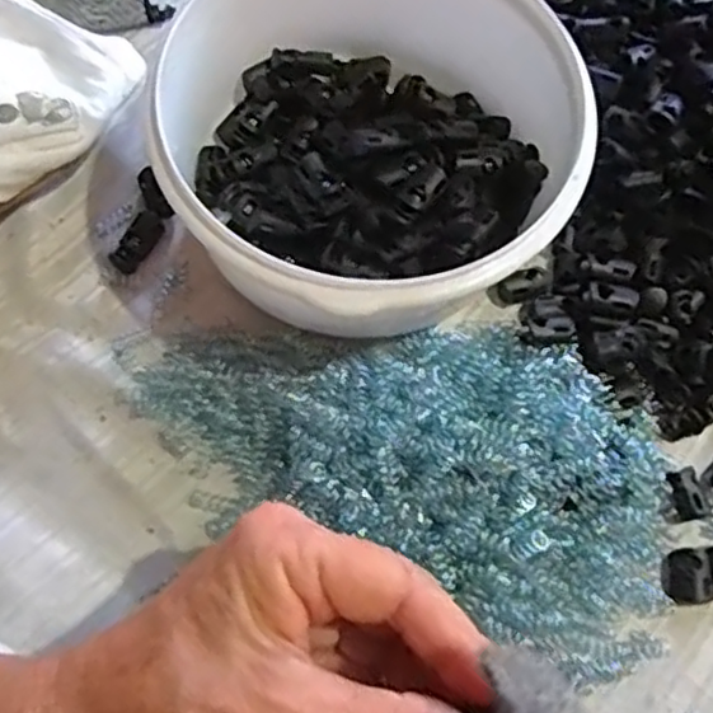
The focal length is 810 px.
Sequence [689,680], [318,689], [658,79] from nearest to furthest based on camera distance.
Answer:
1. [318,689]
2. [689,680]
3. [658,79]

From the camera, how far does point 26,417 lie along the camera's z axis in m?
0.32

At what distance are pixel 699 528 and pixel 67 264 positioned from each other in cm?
27.8

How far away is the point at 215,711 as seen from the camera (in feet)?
0.67

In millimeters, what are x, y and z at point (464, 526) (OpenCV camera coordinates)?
(38, 60, 299)

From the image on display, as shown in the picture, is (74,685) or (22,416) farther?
(22,416)

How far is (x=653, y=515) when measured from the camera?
0.32 metres

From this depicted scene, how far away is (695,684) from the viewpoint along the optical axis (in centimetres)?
30.8

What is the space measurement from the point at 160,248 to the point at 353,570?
0.18m

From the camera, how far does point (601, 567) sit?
312 mm

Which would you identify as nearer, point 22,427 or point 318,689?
point 318,689

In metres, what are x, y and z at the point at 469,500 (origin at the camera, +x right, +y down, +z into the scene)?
(0.040, 0.051, 0.299)

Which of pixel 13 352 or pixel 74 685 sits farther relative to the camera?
pixel 13 352

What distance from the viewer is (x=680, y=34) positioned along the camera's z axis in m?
0.36

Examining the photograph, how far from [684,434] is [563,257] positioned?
0.09 m

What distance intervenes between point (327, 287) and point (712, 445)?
17.7 cm

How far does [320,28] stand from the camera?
349mm

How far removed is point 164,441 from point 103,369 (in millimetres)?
41

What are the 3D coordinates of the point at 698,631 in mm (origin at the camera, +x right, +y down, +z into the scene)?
(125, 100, 314)

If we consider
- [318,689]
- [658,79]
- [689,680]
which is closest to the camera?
[318,689]

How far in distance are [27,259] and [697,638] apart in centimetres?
30.6

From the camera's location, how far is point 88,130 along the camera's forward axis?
33.2 cm

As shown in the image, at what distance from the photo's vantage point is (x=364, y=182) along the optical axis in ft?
1.04
